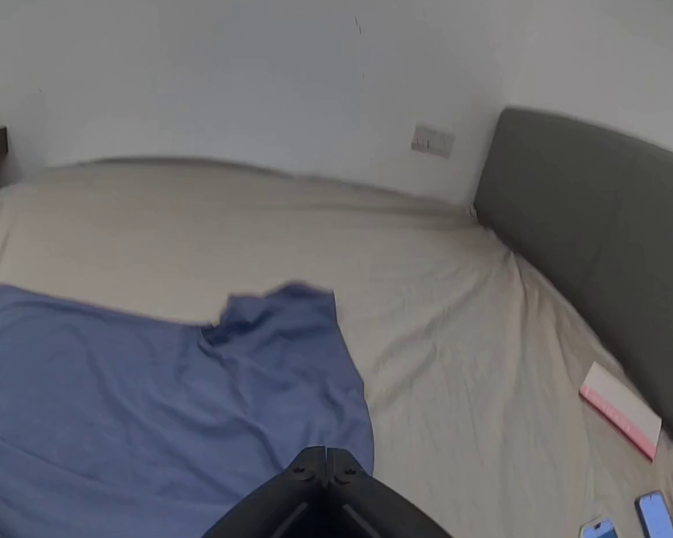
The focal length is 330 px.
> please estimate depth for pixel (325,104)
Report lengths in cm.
I'd say 119.5 centimetres.
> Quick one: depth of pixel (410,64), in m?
Looks like 1.130 metres.
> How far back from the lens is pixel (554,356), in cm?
It's 54.2 centimetres away.
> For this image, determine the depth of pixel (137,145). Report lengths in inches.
It's about 46.1 inches away.
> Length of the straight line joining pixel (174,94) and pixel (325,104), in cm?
It comes to 60.4 centimetres.
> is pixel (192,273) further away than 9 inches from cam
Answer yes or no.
Yes
